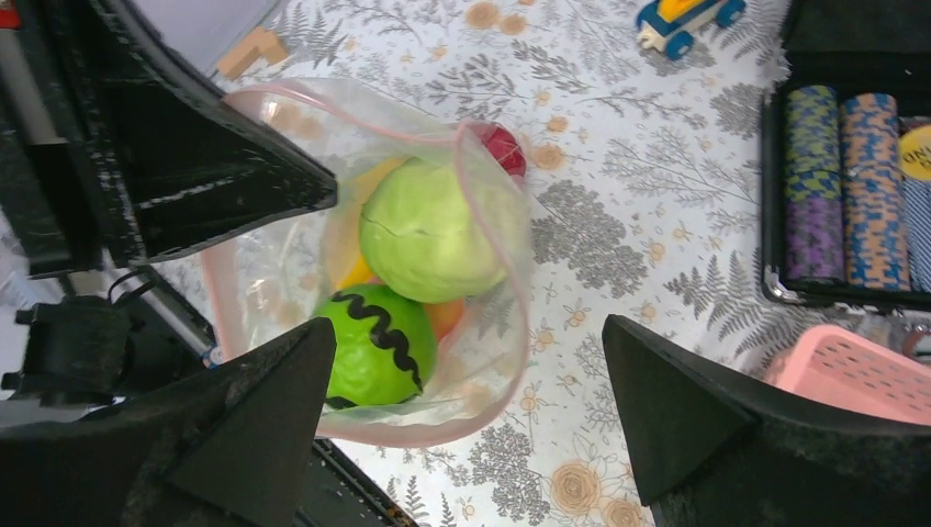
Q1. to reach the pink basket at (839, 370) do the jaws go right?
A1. Yes

